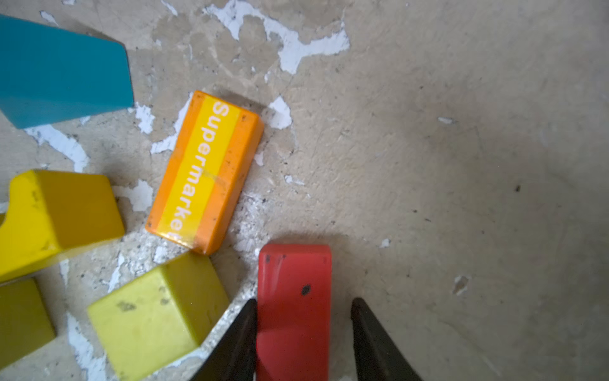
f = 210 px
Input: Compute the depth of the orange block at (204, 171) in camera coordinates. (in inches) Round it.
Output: Around 3 in
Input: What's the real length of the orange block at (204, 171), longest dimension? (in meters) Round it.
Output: Around 0.06 m
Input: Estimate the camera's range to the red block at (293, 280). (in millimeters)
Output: Around 84 mm
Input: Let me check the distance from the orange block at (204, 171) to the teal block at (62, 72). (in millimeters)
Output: Around 70 mm
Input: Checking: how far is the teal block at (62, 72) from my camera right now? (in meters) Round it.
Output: Around 0.09 m
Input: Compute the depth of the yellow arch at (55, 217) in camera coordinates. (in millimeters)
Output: Around 76 mm
